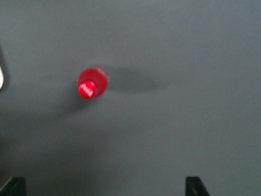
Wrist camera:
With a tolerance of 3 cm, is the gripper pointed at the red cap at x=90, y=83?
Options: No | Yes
No
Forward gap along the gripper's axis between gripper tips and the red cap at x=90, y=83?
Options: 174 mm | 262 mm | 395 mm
262 mm
